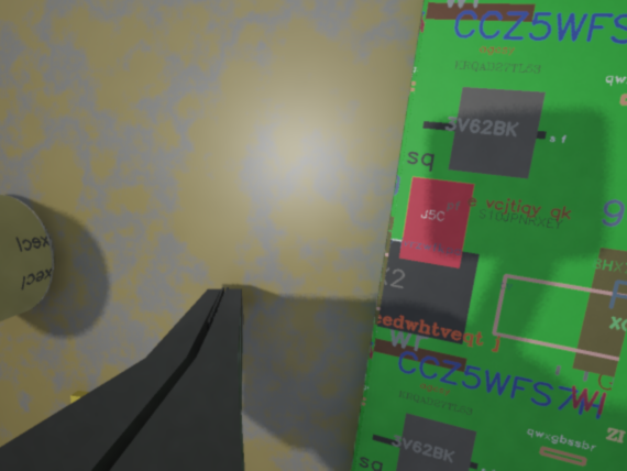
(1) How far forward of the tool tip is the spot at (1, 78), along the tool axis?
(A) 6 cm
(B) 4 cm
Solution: B
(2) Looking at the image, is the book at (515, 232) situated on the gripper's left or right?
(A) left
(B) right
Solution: B
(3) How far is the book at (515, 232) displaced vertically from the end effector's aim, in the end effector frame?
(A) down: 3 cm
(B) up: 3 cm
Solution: B
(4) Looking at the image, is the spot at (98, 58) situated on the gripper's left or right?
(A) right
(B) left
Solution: B
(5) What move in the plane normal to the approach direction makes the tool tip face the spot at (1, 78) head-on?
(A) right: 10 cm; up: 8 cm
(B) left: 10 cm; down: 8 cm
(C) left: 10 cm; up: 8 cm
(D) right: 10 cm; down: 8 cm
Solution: C
